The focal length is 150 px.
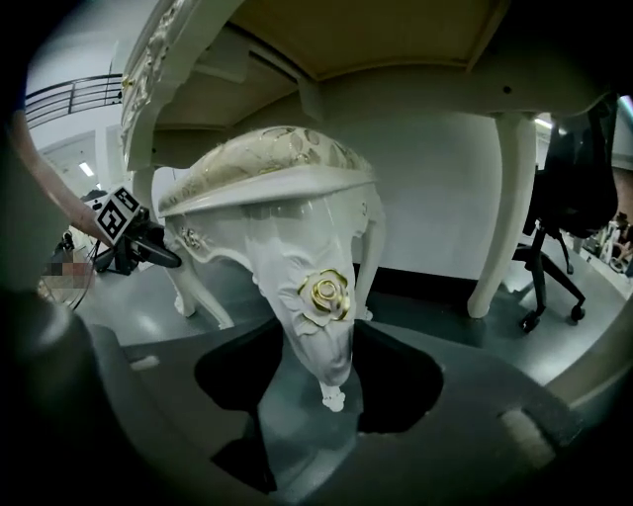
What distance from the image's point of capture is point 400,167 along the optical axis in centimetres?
30.7

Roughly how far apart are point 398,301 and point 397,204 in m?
0.327

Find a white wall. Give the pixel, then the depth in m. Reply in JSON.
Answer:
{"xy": [435, 178], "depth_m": 0.278}

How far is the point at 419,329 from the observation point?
358 millimetres

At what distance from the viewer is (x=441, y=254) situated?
0.356 meters

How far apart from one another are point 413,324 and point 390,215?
0.330 m

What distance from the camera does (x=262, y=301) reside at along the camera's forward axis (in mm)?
536

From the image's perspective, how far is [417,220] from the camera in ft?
1.150

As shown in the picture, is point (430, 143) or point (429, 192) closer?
point (430, 143)

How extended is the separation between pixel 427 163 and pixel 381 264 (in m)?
0.320

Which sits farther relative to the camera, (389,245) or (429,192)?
(389,245)

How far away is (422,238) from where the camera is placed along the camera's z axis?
1.199 feet

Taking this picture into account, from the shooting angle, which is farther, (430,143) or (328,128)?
(328,128)

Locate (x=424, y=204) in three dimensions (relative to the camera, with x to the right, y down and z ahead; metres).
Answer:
(0.277, -0.123, 0.321)

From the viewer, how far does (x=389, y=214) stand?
381 mm

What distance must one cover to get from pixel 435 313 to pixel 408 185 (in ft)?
1.315

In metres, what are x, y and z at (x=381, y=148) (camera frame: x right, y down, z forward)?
(0.160, -0.253, 0.304)

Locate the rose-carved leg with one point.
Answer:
[325, 295]

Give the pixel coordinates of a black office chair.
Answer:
[568,197]

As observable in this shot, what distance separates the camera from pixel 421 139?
25.0 centimetres
